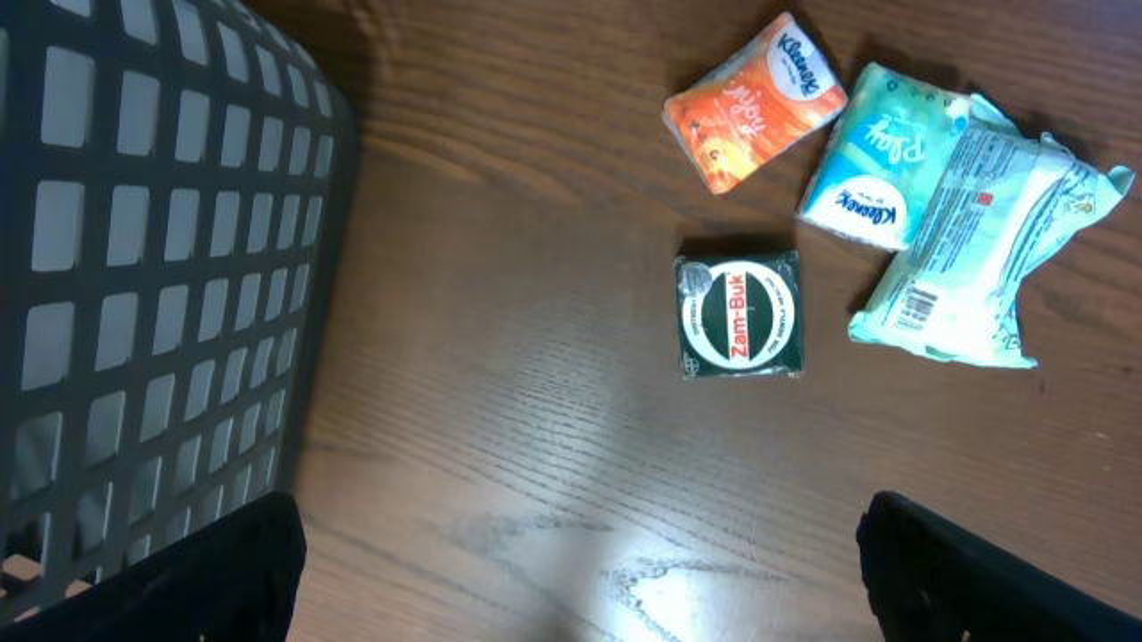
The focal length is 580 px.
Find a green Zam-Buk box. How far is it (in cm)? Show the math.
Position in the image: (739, 293)
Edge pixels: (679, 319), (800, 313)
Size in the image = √((800 − 679)² + (319 − 313)²) = 121 px
Physical size ≈ 6.0 cm
Depth = focal length × physical size ÷ size in the image = 580 × 6.0 ÷ 121 = 28.8 cm
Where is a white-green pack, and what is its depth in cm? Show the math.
Position in the image: (1021, 195)
Edge pixels: (934, 360), (1051, 137)
Size in the image = √((1051 − 934)² + (360 − 137)²) = 252 px
Physical size ≈ 11.1 cm
Depth = focal length × physical size ÷ size in the image = 580 × 11.1 ÷ 252 = 25.5 cm
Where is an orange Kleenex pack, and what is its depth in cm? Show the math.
Position in the image: (768, 98)
Edge pixels: (685, 149), (824, 55)
Size in the image = √((824 − 685)² + (149 − 55)²) = 168 px
Physical size ≈ 7.5 cm
Depth = focal length × physical size ÷ size in the image = 580 × 7.5 ÷ 168 = 25.9 cm
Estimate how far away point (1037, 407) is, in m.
0.30
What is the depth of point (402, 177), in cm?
34.0
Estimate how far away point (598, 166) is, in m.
0.32
